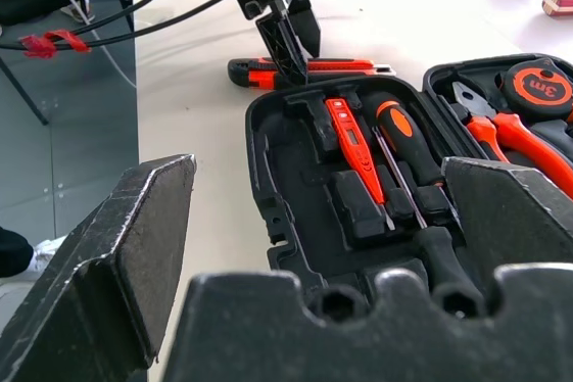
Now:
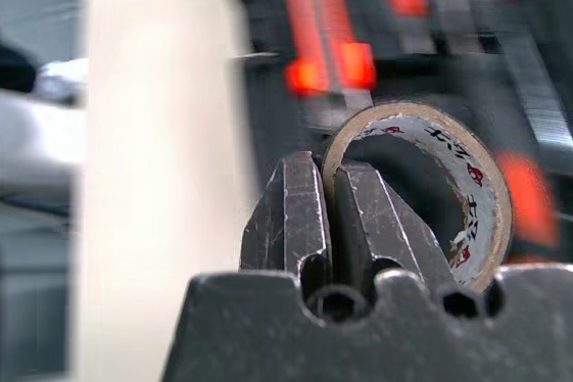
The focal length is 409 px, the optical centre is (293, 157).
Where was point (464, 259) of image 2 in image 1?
hidden
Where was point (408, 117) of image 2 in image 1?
hidden
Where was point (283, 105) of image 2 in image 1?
[308, 274]
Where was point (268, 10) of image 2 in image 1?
[287, 206]
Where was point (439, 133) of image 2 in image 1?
hidden
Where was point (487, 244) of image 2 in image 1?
hidden
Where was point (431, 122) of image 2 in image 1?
hidden
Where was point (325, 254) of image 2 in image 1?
on the gripper
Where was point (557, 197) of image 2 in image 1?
hidden
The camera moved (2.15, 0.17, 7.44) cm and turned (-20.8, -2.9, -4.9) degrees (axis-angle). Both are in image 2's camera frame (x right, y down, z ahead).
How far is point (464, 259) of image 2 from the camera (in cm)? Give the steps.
In image 1: hidden, so can't triangulate
Depth ≈ 11.3 cm
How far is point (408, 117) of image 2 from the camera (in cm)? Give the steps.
In image 1: hidden, so can't triangulate
Depth ≈ 11.7 cm
